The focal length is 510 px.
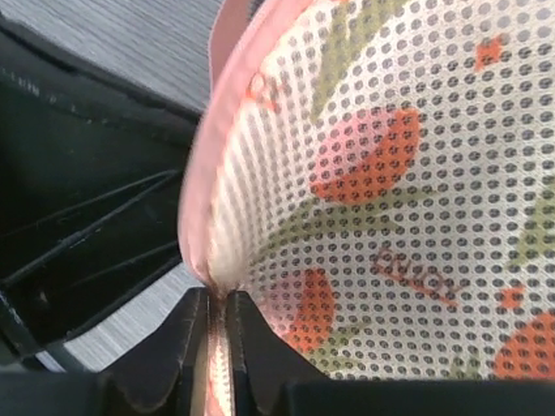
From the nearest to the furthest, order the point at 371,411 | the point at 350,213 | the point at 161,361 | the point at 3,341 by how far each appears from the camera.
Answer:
1. the point at 371,411
2. the point at 161,361
3. the point at 3,341
4. the point at 350,213

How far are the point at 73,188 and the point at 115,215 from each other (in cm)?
1.4

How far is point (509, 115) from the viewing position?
0.398 feet

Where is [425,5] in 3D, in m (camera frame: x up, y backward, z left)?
(0.045, -0.120, -0.033)

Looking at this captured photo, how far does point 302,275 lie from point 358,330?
0.071 ft

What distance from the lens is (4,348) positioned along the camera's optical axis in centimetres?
11.1

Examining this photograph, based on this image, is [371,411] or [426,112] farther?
[426,112]

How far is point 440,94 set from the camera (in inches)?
4.89

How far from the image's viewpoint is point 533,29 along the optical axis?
11.7 centimetres

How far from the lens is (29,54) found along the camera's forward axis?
0.305 feet

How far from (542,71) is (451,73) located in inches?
0.73

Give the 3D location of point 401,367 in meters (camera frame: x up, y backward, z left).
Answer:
(-0.043, -0.139, -0.033)

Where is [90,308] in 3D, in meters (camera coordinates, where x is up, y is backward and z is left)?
(-0.025, -0.123, 0.047)

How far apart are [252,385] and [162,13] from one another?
0.190 meters

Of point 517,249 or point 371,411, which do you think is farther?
point 517,249

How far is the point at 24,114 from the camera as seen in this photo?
0.097 metres

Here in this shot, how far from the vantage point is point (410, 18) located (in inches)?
4.79

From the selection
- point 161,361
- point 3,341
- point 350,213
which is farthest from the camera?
point 350,213

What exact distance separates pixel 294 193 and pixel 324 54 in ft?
0.118

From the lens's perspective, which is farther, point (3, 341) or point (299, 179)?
point (299, 179)

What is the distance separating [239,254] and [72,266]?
0.044 meters

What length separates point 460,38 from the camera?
121 mm

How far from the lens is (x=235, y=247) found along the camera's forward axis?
136mm
